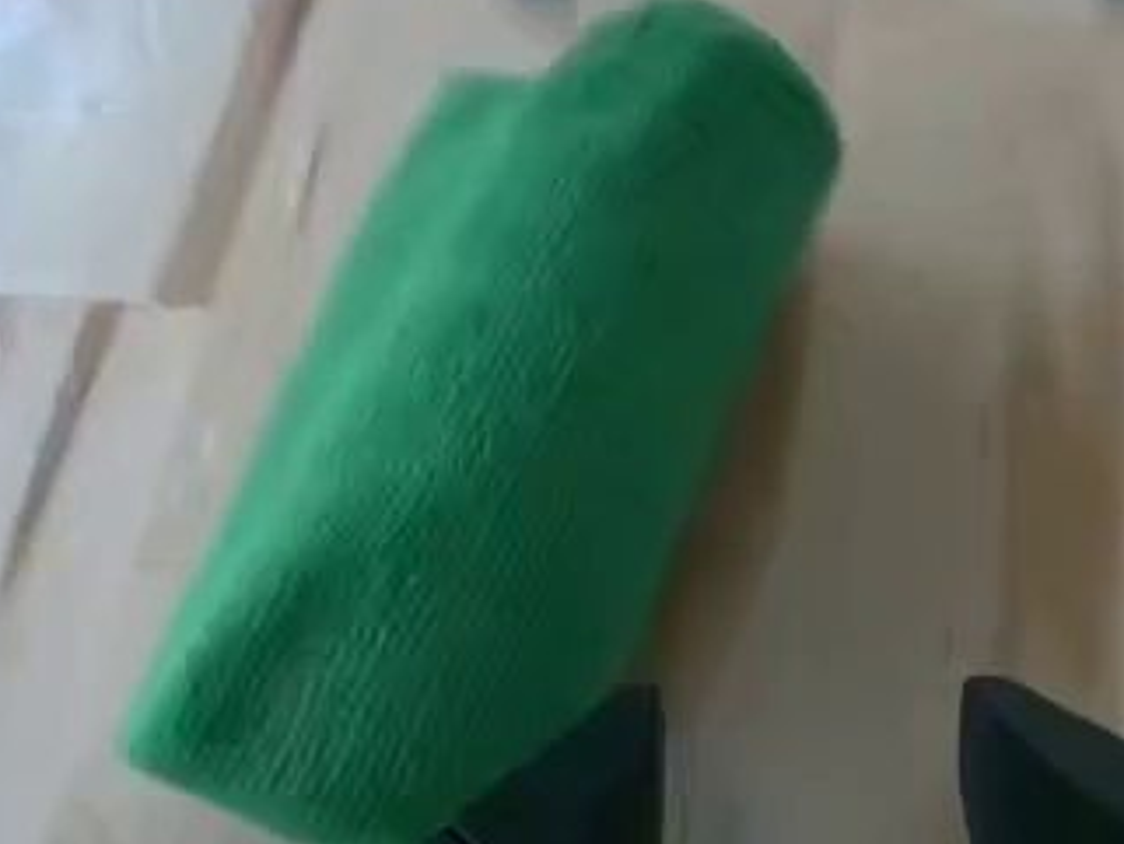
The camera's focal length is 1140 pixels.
Camera-to-green cloth range? About 4.6 in.
Sanity check: how long is the green cloth really? About 4.2 in.
